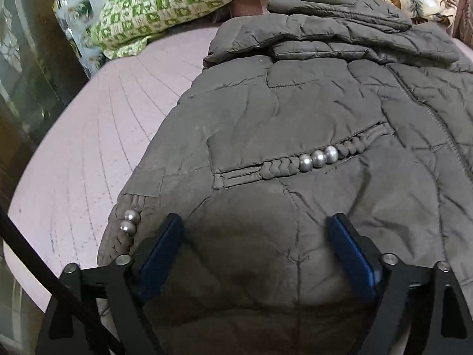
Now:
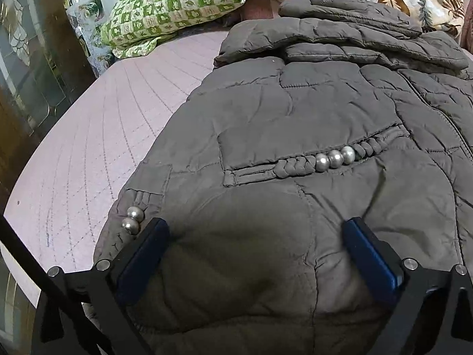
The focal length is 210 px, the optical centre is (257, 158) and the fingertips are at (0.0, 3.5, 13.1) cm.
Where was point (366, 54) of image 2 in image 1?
[353, 50]
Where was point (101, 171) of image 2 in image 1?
[100, 176]
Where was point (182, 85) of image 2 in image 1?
[174, 86]
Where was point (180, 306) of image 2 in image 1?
[175, 300]
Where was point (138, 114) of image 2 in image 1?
[131, 117]
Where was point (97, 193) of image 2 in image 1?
[97, 198]
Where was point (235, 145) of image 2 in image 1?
[223, 149]
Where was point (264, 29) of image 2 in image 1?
[251, 28]
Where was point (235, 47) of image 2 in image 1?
[224, 48]
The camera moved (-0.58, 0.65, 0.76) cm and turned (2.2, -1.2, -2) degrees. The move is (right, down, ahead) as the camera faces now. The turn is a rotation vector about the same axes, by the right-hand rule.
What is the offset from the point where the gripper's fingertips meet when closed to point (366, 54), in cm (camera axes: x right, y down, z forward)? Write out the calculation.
Same point in image 1: (353, 50)
Lens distortion: too large to triangulate
Depth by eye ≈ 21.8 cm
Right of the camera ≈ 13.9 cm
Down from the camera ≈ -13.3 cm
From the fingertips = (right, down, depth) − fingertips = (13.9, -13.3, 21.8) − (0.0, 3.5, 13.1) = (13.9, -16.8, 8.7) cm
Between the fingers? no
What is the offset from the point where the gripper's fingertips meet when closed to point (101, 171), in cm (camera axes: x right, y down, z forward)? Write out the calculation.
Same point in image 1: (100, 176)
Lens distortion: too large to triangulate
Depth by eye ≈ 18.7 cm
Right of the camera ≈ -17.4 cm
Down from the camera ≈ 1.5 cm
From the fingertips = (right, down, depth) − fingertips = (-17.4, 1.5, 18.7) − (0.0, 3.5, 13.1) = (-17.4, -2.0, 5.6) cm
Between the fingers? no
